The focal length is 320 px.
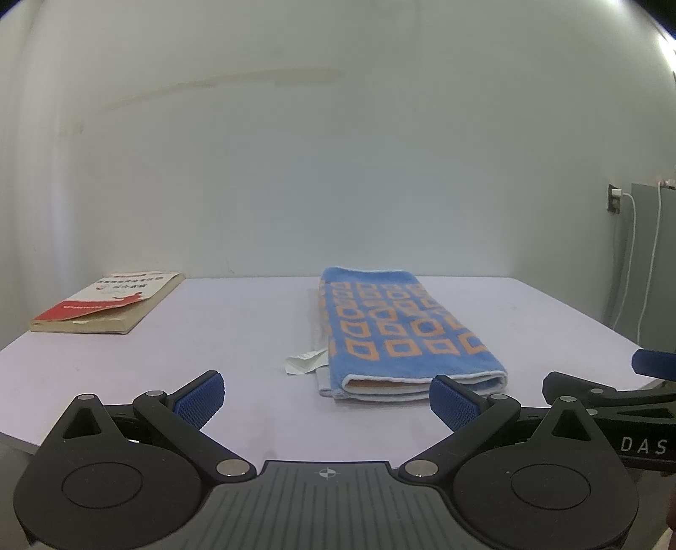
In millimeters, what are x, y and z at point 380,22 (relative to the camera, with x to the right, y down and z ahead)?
(116, -556, 473)

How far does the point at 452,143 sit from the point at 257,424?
60.9cm

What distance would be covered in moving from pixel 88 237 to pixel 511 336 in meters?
0.860

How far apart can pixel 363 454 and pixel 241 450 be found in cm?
9.1

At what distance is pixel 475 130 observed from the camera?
55.4 cm

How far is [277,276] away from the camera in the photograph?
25.63 inches

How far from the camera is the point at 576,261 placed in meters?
0.660

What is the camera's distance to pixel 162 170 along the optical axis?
0.560 meters

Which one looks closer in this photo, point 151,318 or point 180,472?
point 180,472

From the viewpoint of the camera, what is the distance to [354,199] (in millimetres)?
598

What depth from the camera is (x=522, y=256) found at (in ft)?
2.127

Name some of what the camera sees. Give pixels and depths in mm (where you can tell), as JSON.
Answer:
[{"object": "grey cabinet", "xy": [659, 262]}, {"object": "white table", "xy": [211, 351], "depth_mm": 362}]

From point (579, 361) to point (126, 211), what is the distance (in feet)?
2.802

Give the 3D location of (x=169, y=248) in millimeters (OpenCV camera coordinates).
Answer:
(-326, -95, 613)

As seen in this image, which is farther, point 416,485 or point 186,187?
point 186,187

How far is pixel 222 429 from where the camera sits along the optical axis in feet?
0.771

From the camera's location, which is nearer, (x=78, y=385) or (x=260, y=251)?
(x=78, y=385)

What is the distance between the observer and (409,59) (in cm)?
50.3
